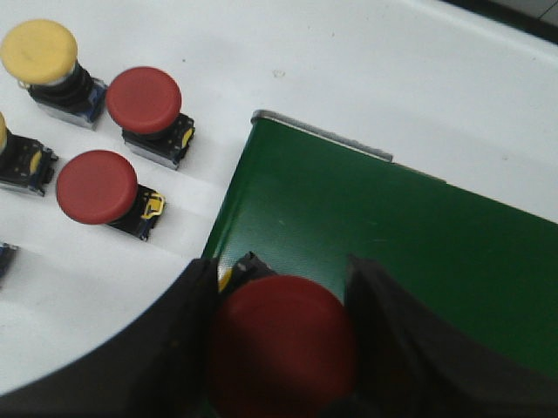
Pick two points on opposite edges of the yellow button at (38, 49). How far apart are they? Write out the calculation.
Actual span ≈ 3.6 cm
Endpoints: (38, 19), (38, 84)
Apparent span = 84 - 19 = 65 px
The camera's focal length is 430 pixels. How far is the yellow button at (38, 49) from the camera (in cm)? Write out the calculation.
Depth = focal length * actual span / apparent span = 430 * 3.6 / 65 = 23.8 cm
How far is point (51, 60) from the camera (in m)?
0.224
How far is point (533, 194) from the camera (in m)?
0.316
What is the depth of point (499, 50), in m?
0.347
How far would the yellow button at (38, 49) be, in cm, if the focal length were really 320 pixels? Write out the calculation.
Depth = focal length * actual span / apparent span = 320 * 3.6 / 65 = 17.7 cm
